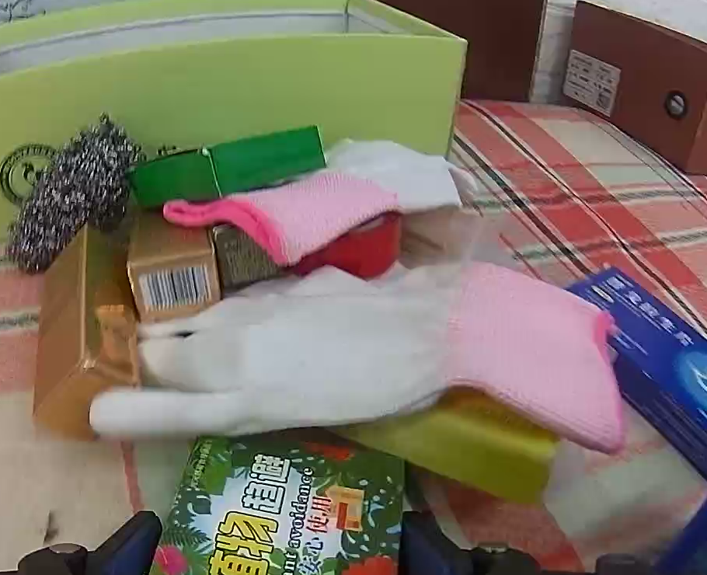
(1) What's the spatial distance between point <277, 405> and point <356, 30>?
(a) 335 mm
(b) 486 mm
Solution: a
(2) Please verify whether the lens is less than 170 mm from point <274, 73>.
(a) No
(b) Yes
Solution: a
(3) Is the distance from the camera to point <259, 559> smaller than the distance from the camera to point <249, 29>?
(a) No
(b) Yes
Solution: b
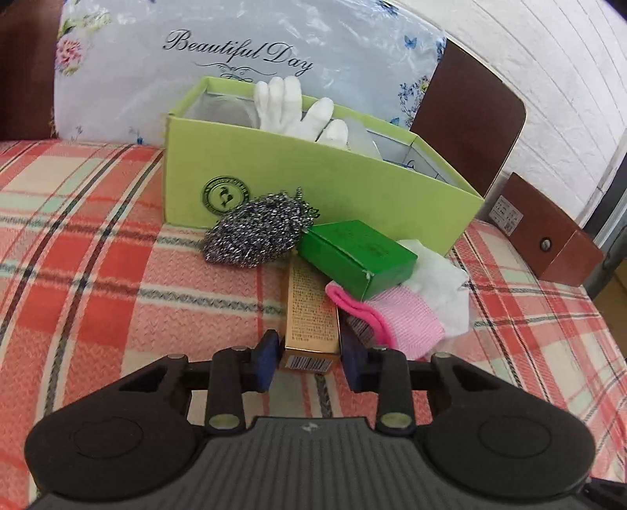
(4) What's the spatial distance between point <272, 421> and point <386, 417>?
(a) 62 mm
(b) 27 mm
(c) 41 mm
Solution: b
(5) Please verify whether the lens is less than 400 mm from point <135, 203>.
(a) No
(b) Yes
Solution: b
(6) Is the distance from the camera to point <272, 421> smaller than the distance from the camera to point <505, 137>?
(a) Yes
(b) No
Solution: a
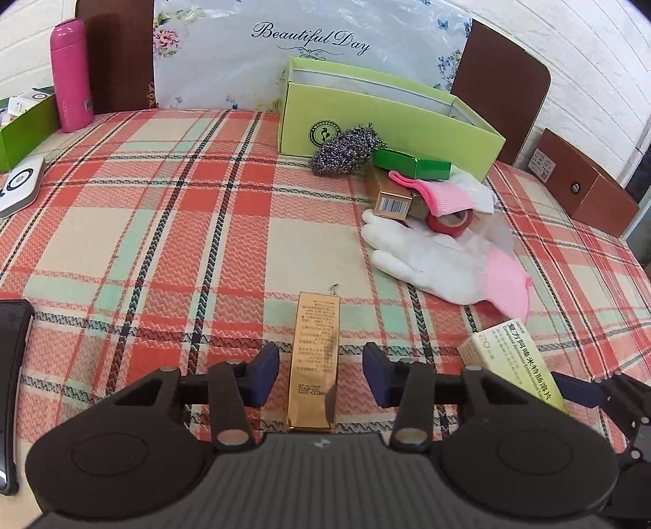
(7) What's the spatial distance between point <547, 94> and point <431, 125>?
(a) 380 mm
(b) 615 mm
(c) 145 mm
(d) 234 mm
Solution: a
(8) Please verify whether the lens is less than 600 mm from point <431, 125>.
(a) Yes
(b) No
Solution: a
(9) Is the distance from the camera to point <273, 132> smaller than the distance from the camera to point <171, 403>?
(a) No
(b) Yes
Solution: a
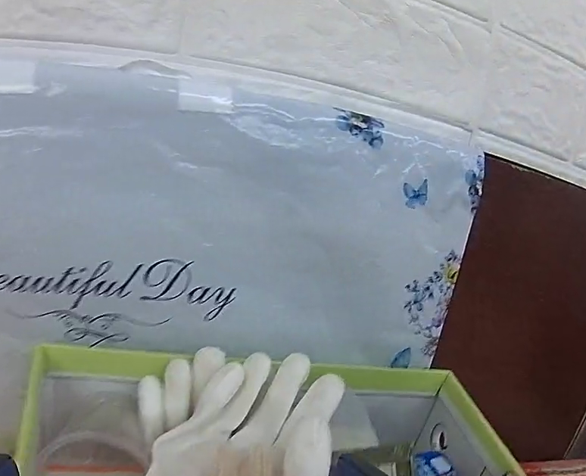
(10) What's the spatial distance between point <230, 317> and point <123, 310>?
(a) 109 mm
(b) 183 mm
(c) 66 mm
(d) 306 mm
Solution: c
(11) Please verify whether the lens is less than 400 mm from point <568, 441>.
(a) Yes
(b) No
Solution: b
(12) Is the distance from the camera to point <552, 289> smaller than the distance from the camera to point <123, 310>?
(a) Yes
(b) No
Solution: b
